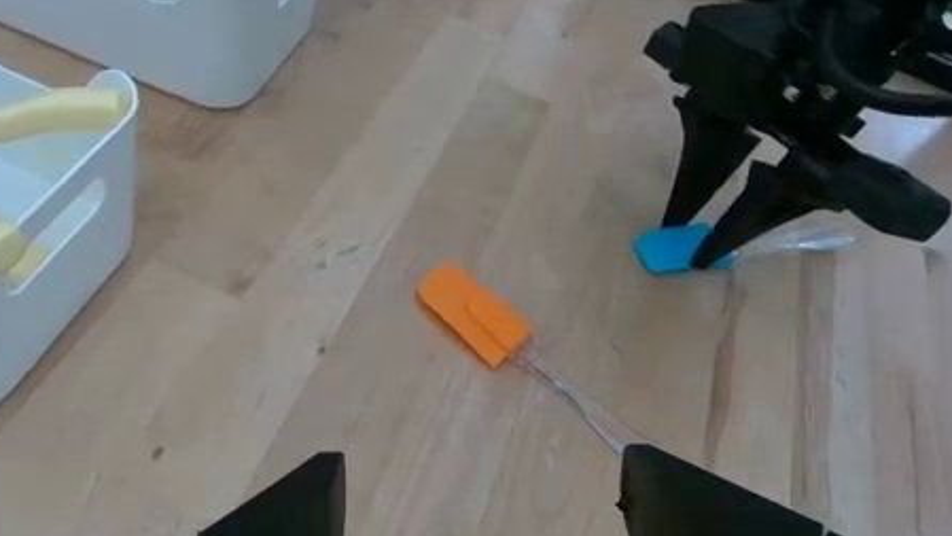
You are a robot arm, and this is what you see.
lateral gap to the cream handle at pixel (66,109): left by 14 cm
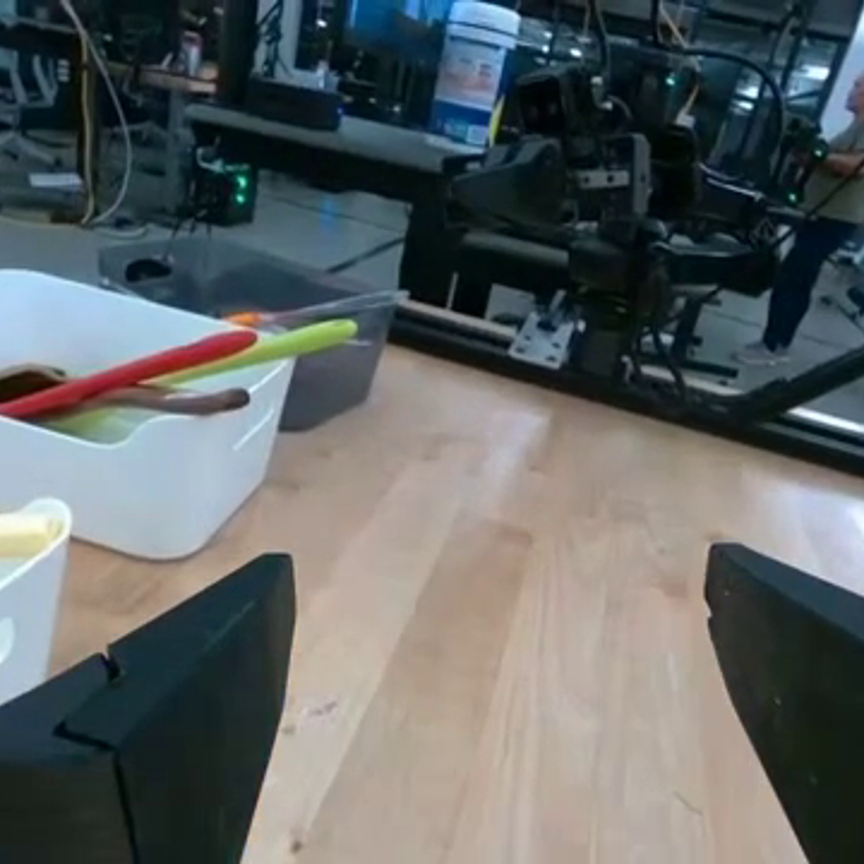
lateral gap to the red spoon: left by 11 cm
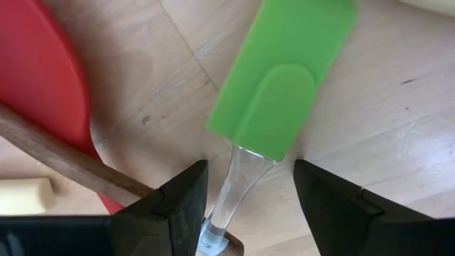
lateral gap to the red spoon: left by 8 cm
